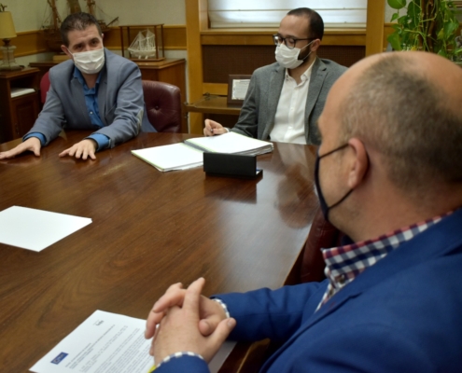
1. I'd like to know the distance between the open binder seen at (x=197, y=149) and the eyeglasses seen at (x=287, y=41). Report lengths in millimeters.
The distance is about 666 mm.
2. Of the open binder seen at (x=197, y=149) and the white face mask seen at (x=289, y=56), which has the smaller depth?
The open binder, by the look of it.
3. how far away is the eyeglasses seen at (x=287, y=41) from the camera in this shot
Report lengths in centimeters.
298.3 cm or so.
